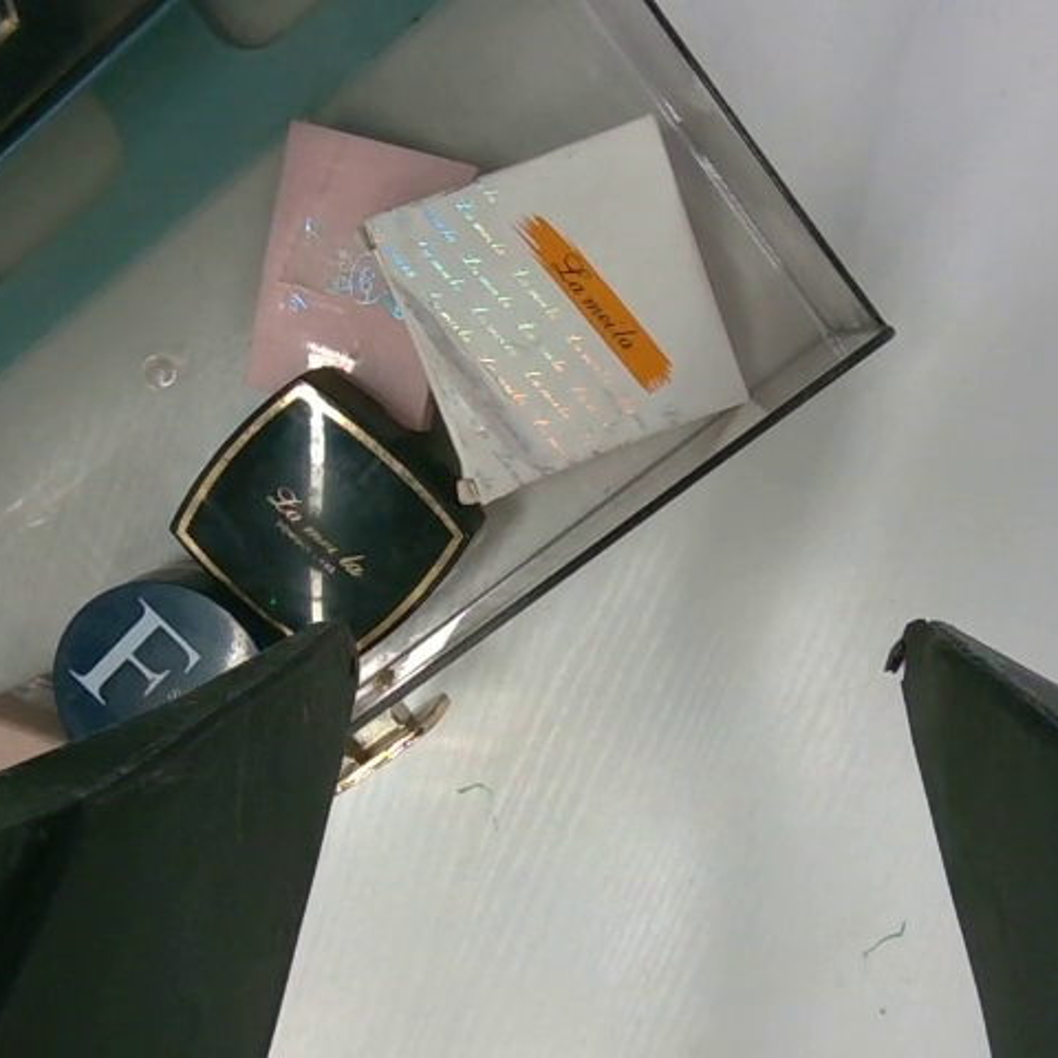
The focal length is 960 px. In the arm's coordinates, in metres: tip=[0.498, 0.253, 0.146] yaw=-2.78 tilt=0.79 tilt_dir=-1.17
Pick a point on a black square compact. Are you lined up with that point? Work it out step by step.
Black square compact: at (322, 532)
Spot straight below the gripper: (649, 547)
Error right in the picture ≈ -0.087 m
Error up in the picture ≈ 0.007 m
Picture right, in the arm's axes = (cos(yaw), sin(yaw)) = (cos(-2.78), sin(-2.78)) = (-0.935, -0.354)
Picture up, in the arm's axes = (-sin(yaw), cos(yaw)) = (0.354, -0.935)
Move = error right * picture right + error up * picture up = -0.087 * (-0.935, -0.354) + 0.007 * (0.354, -0.935) = (0.084, 0.024) m
Target = tip + move = (0.498, 0.253) + (0.084, 0.024) = (0.582, 0.277) m
Length of the move = sqrt(0.084^2 + 0.024^2) = 0.087 m
Lined up (within 0.02 m)? 0.087 >= 0.02, so no
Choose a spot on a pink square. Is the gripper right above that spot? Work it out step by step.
Pink square: at (331, 252)
Spot straight below the gripper: (649, 547)
Error right in the picture ≈ -0.085 m
Error up in the picture ≈ 0.081 m
Picture right, in the arm's axes = (cos(yaw), sin(yaw)) = (cos(-2.78), sin(-2.78)) = (-0.935, -0.354)
Picture up, in the arm's axes = (-sin(yaw), cos(yaw)) = (0.354, -0.935)
Move = error right * picture right + error up * picture up = -0.085 * (-0.935, -0.354) + 0.081 * (0.354, -0.935) = (0.108, -0.046) m
Target = tip + move = (0.498, 0.253) + (0.108, -0.046) = (0.606, 0.207) m
Length of the move = sqrt(0.108^2 + (-0.046)^2) = 0.117 m
Lined up (within 0.02 m)? 0.117 >= 0.02, so no
